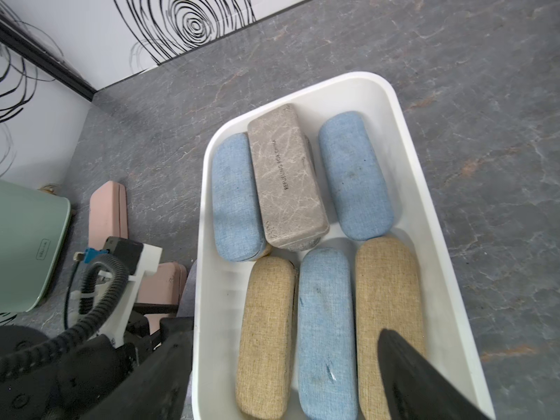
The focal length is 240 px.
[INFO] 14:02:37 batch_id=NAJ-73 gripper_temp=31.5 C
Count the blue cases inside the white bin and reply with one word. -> Three
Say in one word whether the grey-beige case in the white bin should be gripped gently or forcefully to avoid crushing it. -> Gently
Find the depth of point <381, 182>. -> 10.4 inches.
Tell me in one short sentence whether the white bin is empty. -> No, the white bin has several cases in it.
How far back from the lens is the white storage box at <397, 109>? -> 9.1 inches.
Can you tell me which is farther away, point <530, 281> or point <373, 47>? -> Point <373, 47>.
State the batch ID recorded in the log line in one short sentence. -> The batch ID is NAJ-73.
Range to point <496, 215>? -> 9.3 inches.
